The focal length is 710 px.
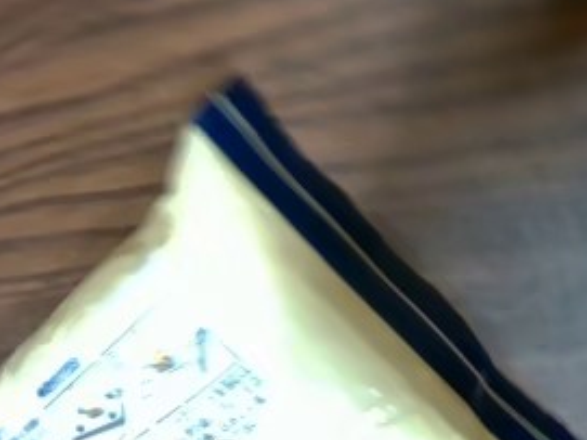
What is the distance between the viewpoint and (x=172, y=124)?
0.480ft

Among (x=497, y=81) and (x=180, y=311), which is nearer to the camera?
(x=497, y=81)

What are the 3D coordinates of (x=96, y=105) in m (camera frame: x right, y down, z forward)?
(-0.041, -0.024, 0.151)

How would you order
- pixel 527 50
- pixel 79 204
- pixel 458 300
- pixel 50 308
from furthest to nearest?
pixel 50 308, pixel 79 204, pixel 458 300, pixel 527 50

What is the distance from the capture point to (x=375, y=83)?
4.97 inches

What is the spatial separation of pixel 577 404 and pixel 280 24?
98 mm

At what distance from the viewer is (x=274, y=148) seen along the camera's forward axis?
14.0 centimetres

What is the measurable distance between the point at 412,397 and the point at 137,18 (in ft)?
0.312

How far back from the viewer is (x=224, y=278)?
0.492 feet

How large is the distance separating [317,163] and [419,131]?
22 millimetres

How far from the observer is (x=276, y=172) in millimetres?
142

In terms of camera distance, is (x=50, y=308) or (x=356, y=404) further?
(x=50, y=308)

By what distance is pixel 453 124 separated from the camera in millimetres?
125

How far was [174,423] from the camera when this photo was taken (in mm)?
168

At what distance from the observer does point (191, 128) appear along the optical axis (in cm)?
14.4

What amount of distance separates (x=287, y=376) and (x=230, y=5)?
0.252 feet

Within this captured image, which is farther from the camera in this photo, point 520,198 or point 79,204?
point 79,204

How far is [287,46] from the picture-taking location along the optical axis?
0.423ft

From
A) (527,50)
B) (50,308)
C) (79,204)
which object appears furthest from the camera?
(50,308)

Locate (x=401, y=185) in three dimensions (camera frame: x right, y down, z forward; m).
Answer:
(0.021, -0.007, 0.134)

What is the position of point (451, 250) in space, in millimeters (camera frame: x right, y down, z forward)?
(31, 6, 137)

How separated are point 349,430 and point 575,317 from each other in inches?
2.13
